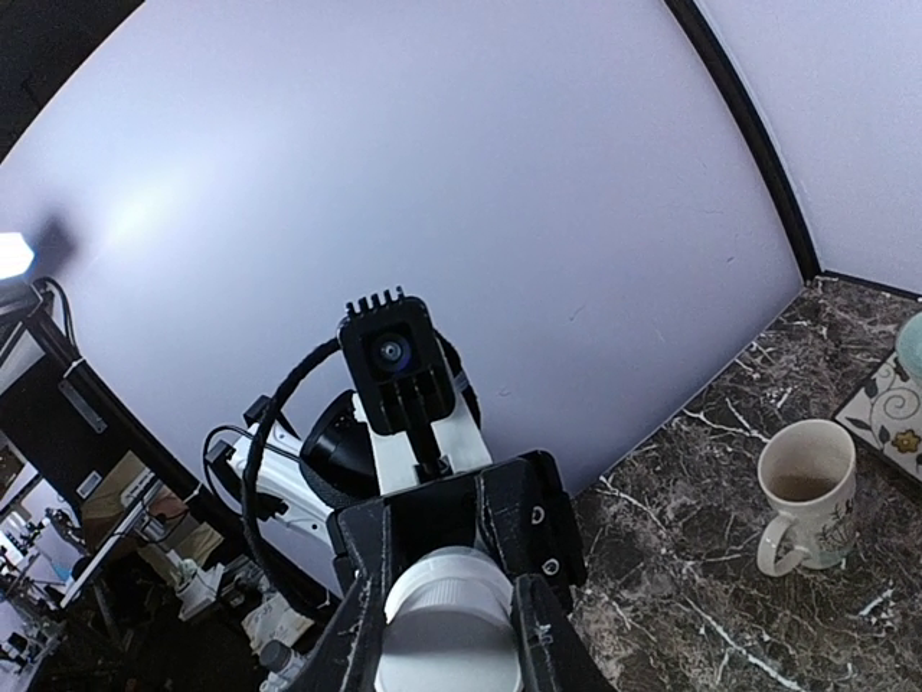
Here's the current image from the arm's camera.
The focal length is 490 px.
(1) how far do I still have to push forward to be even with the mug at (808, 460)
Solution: 22.5 centimeters
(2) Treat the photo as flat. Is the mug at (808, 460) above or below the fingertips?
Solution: above
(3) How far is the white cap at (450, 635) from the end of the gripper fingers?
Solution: 1.7 centimeters
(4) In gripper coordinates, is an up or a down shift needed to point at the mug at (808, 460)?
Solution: down
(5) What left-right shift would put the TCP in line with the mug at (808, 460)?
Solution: 33.5 centimeters to the right
